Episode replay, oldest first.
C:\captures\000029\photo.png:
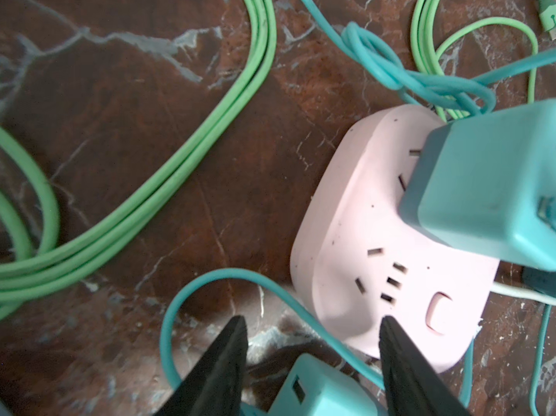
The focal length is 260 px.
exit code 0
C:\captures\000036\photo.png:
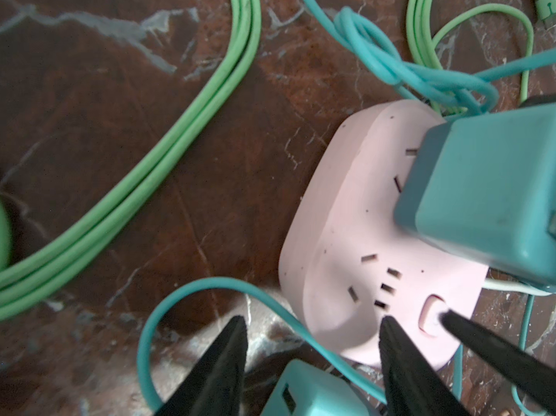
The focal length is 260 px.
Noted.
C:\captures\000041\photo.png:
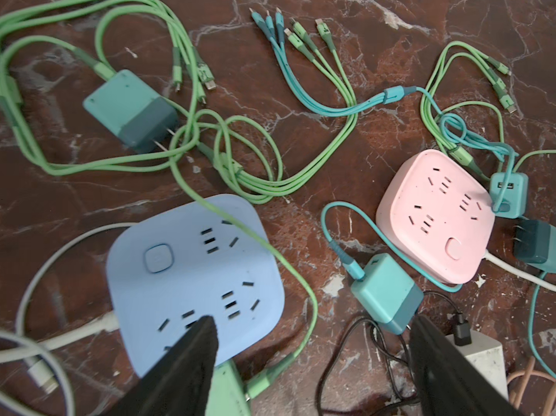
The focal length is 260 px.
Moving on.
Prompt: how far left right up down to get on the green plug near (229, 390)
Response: 5.3 cm to the left / 10.0 cm down

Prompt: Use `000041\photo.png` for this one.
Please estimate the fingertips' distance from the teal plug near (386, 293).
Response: ~13.1 cm

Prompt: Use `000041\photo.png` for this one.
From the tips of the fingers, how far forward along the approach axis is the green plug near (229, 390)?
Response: ~3.4 cm

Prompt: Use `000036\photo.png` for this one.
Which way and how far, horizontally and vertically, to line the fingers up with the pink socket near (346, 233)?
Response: 1.2 cm to the right / 3.2 cm up

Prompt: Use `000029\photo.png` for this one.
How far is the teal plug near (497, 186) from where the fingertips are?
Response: ~7.5 cm

